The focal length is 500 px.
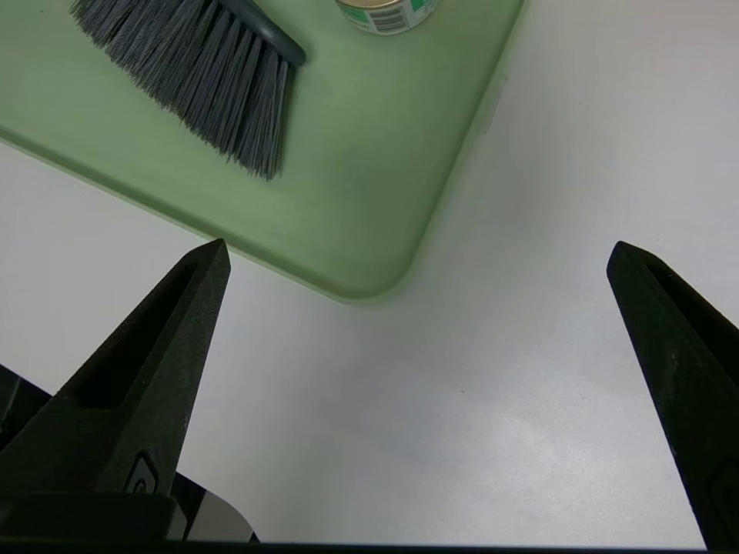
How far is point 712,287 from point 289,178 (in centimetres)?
22.3

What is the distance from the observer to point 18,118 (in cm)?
32.6

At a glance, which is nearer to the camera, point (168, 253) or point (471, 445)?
point (471, 445)

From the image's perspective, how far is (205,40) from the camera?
0.819ft

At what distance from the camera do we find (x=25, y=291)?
329 mm

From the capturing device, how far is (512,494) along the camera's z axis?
257 millimetres

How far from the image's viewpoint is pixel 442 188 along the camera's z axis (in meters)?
0.264

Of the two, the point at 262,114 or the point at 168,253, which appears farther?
the point at 168,253

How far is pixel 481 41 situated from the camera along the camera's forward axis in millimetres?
259

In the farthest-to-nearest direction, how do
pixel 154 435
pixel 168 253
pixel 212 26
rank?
pixel 168 253 > pixel 212 26 > pixel 154 435

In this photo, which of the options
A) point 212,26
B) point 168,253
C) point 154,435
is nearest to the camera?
point 154,435

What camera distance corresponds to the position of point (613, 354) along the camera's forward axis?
0.807ft

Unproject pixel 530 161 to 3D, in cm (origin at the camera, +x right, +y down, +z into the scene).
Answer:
(8.2, -5.9, 25.5)

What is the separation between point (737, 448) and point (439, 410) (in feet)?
0.655

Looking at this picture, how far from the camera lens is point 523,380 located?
0.840 ft

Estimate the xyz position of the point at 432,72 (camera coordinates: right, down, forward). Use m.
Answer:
(0.033, -0.109, 0.265)

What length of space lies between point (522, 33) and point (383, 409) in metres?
0.211

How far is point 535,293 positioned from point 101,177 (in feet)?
0.881

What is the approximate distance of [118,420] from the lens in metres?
0.070

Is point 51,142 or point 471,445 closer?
point 471,445

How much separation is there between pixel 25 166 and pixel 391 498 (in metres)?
0.312

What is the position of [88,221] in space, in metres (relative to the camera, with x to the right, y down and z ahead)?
(-0.178, -0.035, 0.317)

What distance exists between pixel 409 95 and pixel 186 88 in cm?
11.3
